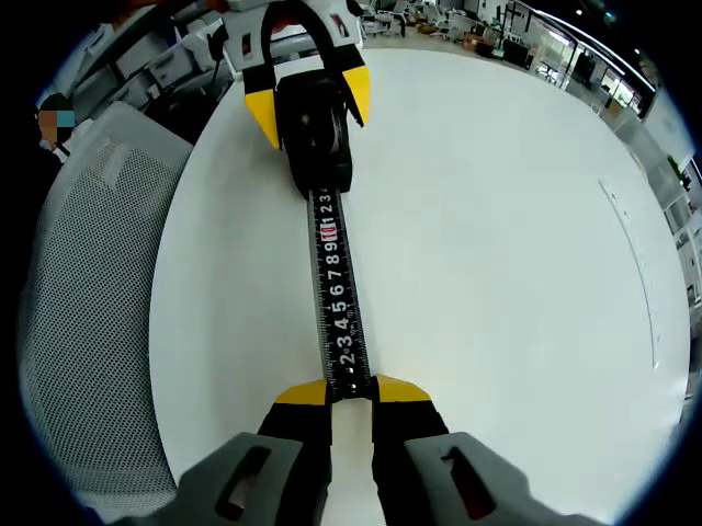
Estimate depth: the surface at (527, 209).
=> roughly 16.0 centimeters
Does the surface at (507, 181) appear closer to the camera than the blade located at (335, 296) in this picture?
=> nope
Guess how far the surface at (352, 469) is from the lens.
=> roughly 10.5 centimeters
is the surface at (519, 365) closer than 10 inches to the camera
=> yep
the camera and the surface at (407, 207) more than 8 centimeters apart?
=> yep
